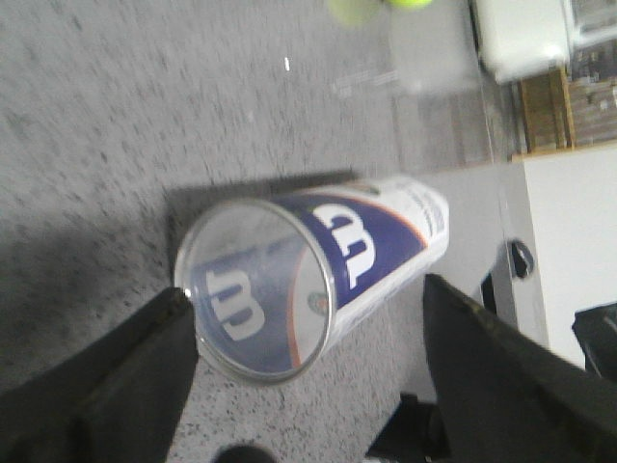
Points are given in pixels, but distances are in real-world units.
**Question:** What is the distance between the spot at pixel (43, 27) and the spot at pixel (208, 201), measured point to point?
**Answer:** roughly 9.4 centimetres

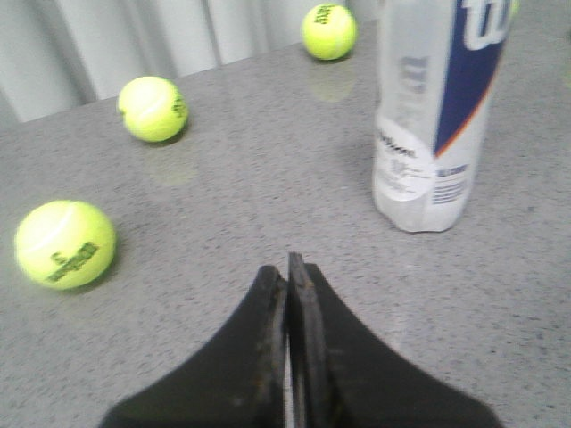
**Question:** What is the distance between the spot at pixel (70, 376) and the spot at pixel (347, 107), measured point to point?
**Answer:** roughly 36.4 centimetres

